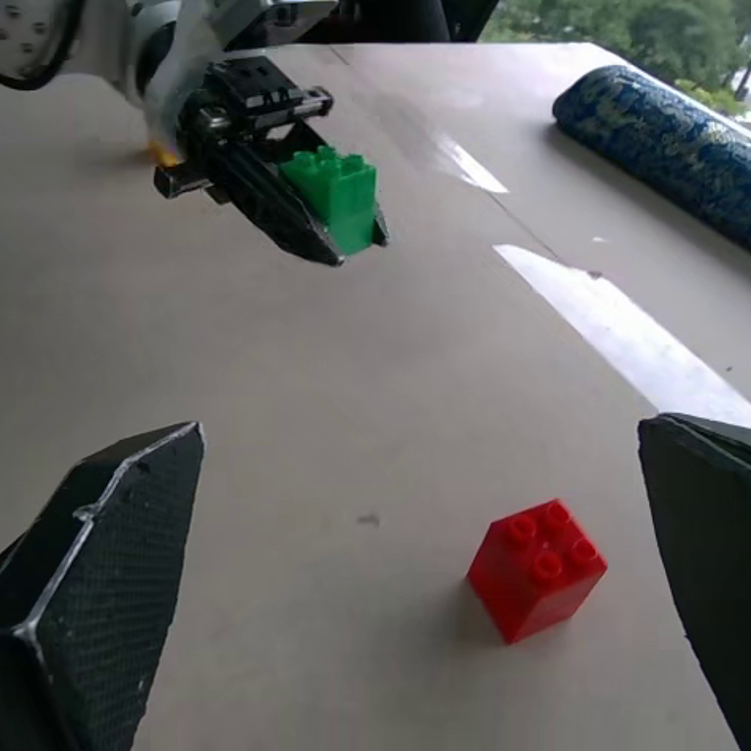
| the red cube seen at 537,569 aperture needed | 46 mm |
